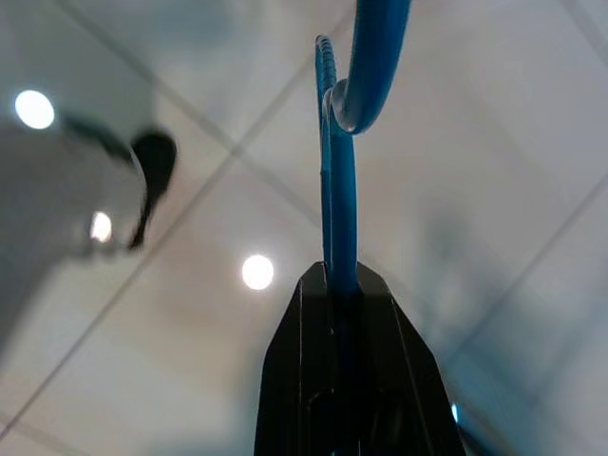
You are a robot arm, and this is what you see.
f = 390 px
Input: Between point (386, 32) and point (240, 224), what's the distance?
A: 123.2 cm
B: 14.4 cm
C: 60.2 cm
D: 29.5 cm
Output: C: 60.2 cm
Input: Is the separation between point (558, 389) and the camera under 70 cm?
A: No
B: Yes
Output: A: No
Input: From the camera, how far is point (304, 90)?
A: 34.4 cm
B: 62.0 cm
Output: B: 62.0 cm
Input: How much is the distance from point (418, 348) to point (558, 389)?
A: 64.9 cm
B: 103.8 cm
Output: B: 103.8 cm
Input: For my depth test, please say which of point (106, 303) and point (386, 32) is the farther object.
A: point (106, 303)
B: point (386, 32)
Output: A: point (106, 303)
